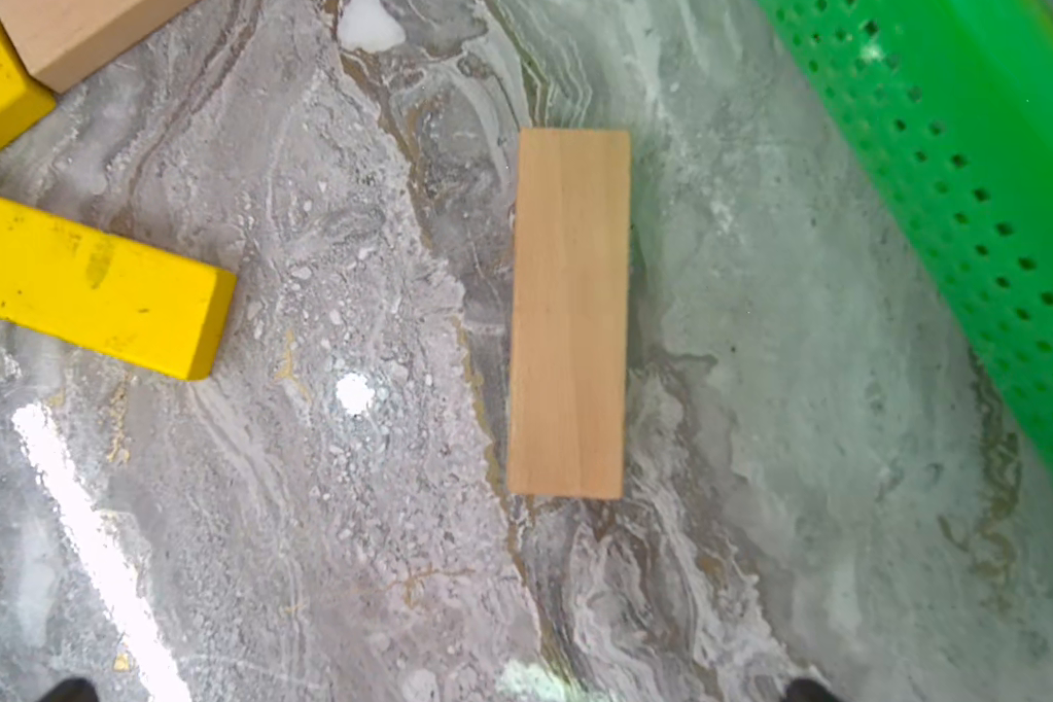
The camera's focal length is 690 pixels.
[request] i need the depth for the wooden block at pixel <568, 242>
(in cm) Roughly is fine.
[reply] roughly 18 cm
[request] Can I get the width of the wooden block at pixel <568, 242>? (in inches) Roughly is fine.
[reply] roughly 1 in
